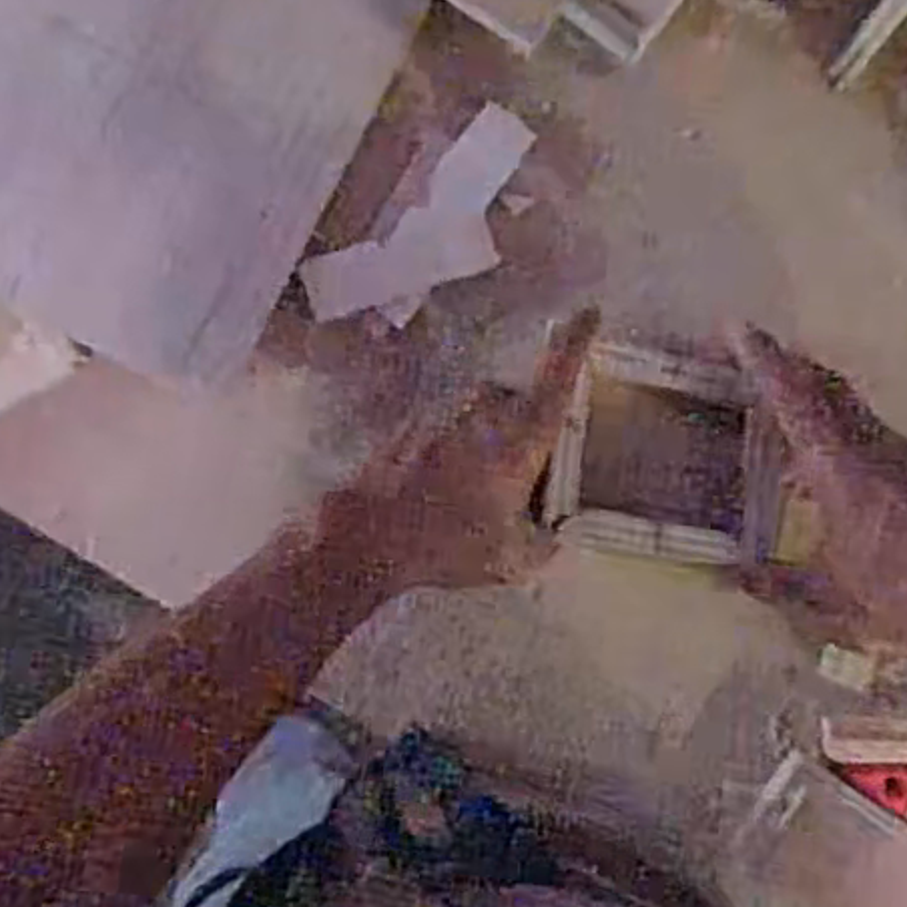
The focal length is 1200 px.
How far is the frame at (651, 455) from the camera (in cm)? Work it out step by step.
Edges: (545, 486), (792, 486)
True size ≈ 11.8 cm
Size in the image = 792 - 545 = 247 px
Distance from the camera = focal length · true size / size in the image = 1200 · 11.8 / 247 = 57.3 cm
